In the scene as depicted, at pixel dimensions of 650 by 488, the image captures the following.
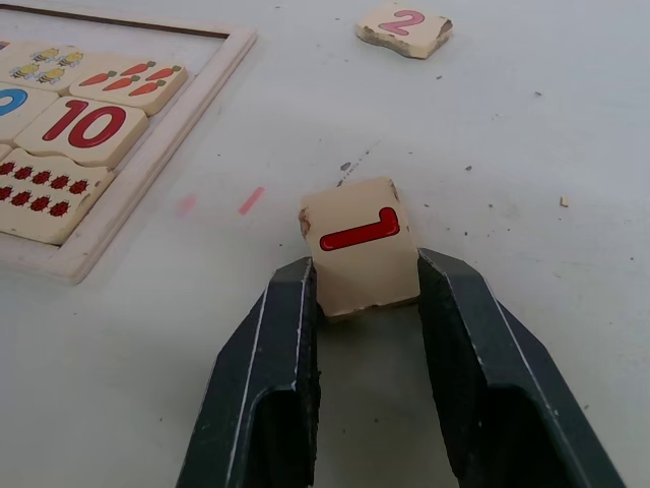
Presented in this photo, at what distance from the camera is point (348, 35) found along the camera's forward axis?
0.565 ft

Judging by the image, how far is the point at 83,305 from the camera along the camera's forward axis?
100mm

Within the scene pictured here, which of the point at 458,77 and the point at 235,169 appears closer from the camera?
the point at 235,169

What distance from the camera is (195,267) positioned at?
0.106 m

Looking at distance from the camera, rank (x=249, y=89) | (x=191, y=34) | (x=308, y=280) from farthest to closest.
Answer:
1. (x=191, y=34)
2. (x=249, y=89)
3. (x=308, y=280)

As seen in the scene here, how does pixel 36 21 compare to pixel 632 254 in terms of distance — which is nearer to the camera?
pixel 632 254

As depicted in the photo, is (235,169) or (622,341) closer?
(622,341)

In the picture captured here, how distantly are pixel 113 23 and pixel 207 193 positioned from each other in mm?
122

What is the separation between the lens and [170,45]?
0.556ft

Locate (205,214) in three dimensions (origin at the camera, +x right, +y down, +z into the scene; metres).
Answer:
(-0.035, -0.008, 0.116)

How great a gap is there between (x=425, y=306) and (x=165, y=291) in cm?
6.5

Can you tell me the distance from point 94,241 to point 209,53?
9.7 centimetres

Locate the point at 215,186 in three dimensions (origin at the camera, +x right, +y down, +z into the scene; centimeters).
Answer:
(-3.3, -1.7, 12.3)

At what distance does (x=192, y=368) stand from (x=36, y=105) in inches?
4.64

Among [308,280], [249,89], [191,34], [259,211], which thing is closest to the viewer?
[308,280]

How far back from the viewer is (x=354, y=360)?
0.300 feet

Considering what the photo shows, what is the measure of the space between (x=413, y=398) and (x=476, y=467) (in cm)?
2.2

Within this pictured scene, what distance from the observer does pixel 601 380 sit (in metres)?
0.086

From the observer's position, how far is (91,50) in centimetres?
16.9

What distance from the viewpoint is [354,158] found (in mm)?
128

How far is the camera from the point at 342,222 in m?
0.105

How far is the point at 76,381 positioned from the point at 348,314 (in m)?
0.063

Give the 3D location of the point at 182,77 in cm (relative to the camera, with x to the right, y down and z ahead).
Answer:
(-5.4, -6.2, 15.1)
